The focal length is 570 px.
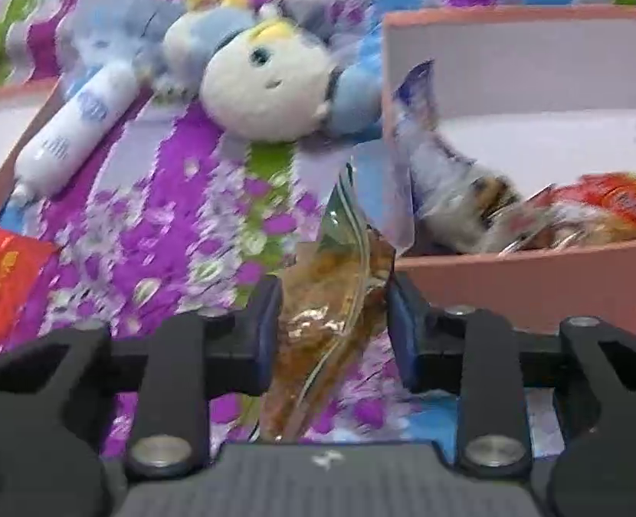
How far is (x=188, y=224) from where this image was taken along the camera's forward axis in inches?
19.17

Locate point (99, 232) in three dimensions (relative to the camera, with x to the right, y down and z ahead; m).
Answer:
(-0.188, -0.017, 0.464)

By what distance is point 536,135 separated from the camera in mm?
532

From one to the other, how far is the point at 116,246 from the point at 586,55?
0.488 metres

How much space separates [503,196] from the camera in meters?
0.367

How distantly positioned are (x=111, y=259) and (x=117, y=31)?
37.7cm

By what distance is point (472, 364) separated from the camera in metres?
0.082

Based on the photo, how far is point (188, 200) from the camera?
1.670ft

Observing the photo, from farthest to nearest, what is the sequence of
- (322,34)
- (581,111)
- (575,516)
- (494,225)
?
(322,34) > (581,111) > (494,225) > (575,516)

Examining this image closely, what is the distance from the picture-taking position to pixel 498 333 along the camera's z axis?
9.1 cm

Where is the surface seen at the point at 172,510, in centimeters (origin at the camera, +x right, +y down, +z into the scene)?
(-1.4, 2.6, 5.2)

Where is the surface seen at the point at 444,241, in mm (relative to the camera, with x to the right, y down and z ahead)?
(83, -10, 369)

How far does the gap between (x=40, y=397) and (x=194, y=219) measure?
43.0 centimetres

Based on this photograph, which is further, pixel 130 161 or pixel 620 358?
pixel 130 161

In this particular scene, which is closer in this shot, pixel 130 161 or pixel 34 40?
pixel 130 161

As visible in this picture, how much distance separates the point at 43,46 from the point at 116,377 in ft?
2.748

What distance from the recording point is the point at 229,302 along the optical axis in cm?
41.2

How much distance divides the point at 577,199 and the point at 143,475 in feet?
1.236

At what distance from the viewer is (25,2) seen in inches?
32.50

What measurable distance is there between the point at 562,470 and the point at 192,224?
45.4cm

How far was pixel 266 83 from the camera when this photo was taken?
502 millimetres

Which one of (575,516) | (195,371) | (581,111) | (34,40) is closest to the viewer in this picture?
(575,516)

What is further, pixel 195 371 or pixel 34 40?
pixel 34 40
